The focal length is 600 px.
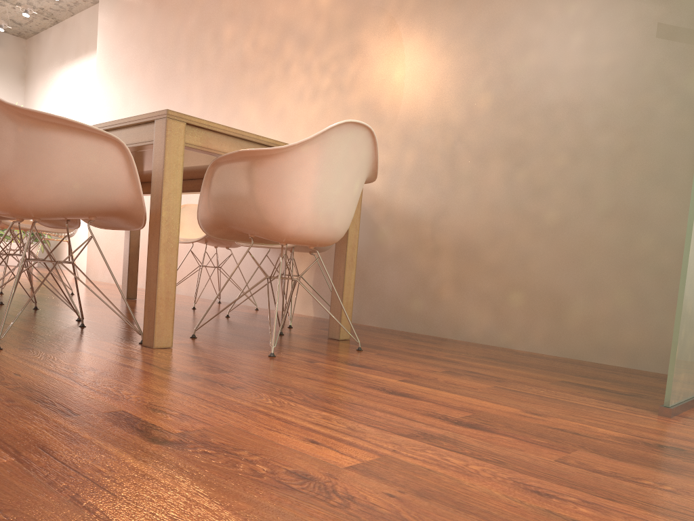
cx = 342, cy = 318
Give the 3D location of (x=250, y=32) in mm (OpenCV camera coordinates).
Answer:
(-678, -2107, 4405)

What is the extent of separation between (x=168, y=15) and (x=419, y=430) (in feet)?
16.7

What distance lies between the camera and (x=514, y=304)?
301 cm

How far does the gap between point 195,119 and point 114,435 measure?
1366 mm

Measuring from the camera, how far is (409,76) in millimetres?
3443

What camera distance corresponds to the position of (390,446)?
1.15 m

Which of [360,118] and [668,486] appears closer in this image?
[668,486]

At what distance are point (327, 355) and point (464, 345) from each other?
0.99m

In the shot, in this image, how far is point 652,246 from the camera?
2584 mm

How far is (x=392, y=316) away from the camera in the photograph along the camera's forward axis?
3.54 metres

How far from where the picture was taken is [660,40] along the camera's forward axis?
2.56 m

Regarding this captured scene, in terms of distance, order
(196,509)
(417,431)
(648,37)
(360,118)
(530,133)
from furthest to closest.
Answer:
(360,118) → (530,133) → (648,37) → (417,431) → (196,509)

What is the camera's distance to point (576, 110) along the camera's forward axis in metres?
2.80

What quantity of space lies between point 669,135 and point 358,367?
1.71 m

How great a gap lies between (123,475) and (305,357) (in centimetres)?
131

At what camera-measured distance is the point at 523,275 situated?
2980 millimetres

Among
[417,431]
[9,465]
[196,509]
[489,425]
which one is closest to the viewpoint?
[196,509]

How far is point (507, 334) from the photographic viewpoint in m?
3.04

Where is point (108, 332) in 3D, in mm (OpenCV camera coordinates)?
(-936, 54, 2395)

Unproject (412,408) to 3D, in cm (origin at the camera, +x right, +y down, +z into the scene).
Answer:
(17, 22, 148)

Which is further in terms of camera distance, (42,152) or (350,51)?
(350,51)

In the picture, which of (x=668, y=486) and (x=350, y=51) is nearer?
(x=668, y=486)

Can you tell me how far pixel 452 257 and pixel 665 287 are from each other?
1.07 meters
